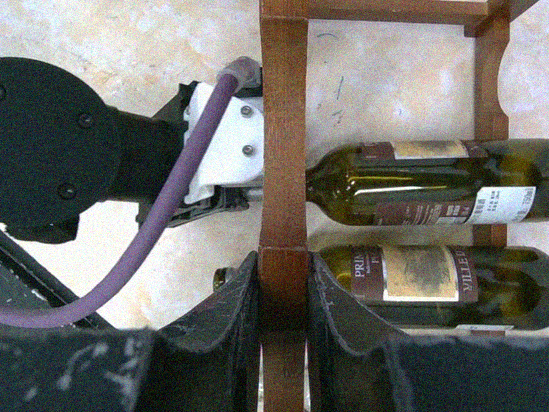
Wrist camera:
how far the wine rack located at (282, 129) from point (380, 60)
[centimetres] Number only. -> 29.2
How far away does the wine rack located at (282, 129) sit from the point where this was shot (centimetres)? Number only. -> 12.9
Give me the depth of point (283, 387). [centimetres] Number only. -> 12.7
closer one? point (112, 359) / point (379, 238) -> point (112, 359)
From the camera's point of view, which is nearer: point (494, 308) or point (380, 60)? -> point (494, 308)
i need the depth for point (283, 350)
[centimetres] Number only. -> 11.9
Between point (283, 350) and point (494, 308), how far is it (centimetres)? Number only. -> 24.8
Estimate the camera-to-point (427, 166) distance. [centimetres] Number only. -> 29.3
